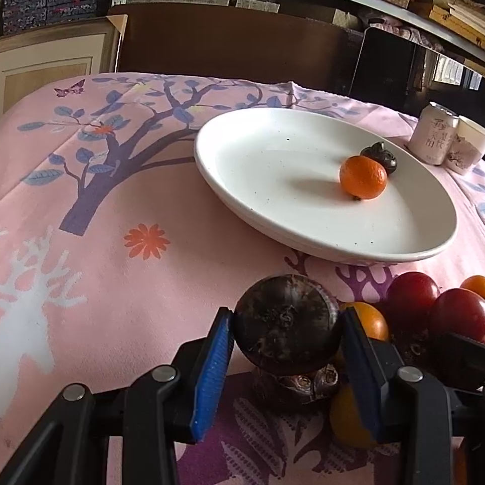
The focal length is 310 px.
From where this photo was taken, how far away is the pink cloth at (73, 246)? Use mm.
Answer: roughly 176 mm
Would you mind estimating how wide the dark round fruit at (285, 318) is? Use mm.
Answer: roughly 39 mm
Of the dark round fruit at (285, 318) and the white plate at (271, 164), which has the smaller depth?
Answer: the dark round fruit
